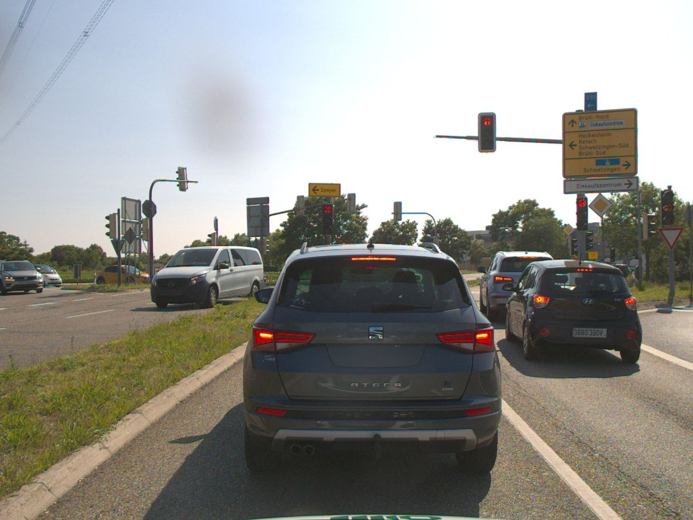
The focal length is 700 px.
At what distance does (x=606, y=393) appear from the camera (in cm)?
794

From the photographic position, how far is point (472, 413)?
4.27 meters

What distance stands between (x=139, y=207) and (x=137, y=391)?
3038 centimetres

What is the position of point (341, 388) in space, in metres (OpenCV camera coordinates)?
(-0.03, 0.75, 4.29)

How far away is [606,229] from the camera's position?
226 feet

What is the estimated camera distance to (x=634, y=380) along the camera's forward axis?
8809 mm

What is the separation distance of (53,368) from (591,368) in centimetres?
706

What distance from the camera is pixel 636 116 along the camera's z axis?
24.2 m

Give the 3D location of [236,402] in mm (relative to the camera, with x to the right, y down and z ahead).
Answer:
(-1153, 1419, 7317)

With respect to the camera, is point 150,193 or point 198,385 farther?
point 150,193

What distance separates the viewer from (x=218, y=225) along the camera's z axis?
4591 centimetres

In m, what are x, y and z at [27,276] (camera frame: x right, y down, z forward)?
(-15.31, 0.76, 33.65)

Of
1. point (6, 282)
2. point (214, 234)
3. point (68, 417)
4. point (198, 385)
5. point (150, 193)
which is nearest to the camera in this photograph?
point (68, 417)

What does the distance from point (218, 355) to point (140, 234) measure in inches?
1085

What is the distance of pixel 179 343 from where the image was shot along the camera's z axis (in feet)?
36.1

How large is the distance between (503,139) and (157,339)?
58.3ft

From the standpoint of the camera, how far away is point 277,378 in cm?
433

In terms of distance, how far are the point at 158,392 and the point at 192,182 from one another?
35295 millimetres

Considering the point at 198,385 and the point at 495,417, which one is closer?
the point at 495,417

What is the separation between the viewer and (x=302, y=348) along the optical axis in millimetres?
4337

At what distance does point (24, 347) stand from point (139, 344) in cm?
282

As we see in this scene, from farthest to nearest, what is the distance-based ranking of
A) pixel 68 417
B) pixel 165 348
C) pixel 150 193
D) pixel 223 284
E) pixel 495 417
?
pixel 150 193 → pixel 223 284 → pixel 165 348 → pixel 68 417 → pixel 495 417

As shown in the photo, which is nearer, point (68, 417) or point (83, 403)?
point (68, 417)
